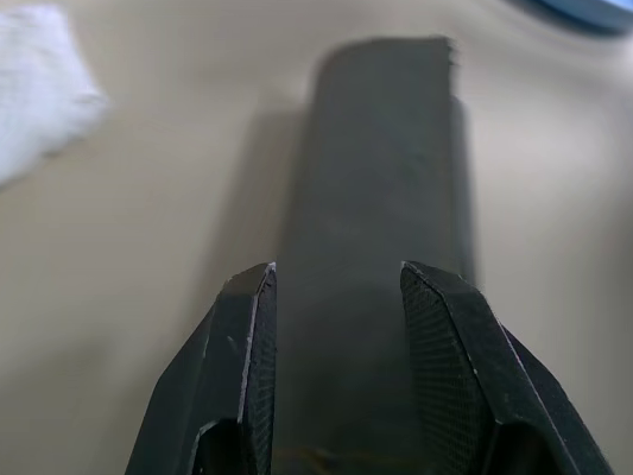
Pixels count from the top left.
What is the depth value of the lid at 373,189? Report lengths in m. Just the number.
0.125
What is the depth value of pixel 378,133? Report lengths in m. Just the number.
0.139
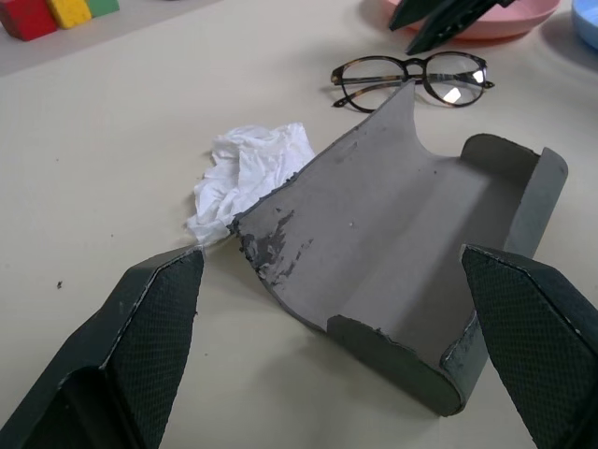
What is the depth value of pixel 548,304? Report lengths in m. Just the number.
0.068
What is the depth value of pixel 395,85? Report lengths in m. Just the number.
0.316
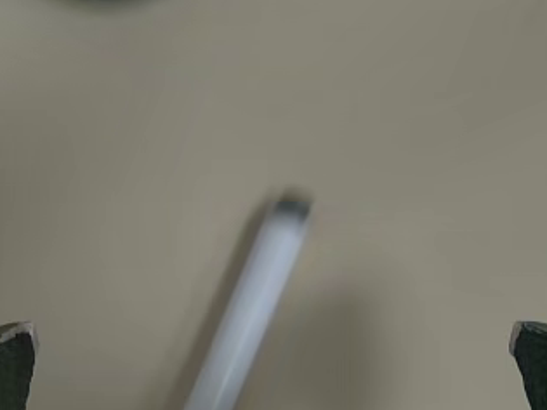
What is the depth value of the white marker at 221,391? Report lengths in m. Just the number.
0.131
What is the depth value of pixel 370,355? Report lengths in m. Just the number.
0.131
